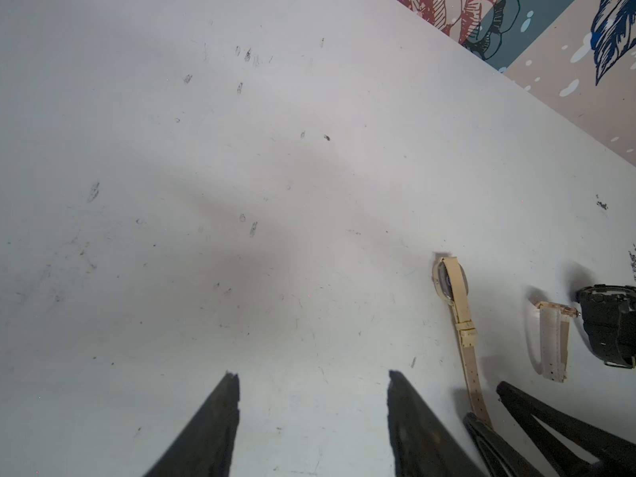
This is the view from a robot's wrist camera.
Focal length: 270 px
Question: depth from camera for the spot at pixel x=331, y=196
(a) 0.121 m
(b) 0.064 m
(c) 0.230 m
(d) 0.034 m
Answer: c

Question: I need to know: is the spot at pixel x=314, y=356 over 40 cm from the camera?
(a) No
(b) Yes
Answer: a

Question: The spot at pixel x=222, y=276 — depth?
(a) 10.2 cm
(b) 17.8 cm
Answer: b

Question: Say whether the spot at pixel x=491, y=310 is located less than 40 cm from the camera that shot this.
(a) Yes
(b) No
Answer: a

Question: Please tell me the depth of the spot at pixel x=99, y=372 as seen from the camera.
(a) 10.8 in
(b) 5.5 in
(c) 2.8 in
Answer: b

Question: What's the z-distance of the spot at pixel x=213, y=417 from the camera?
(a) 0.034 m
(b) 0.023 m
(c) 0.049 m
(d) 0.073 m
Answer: d

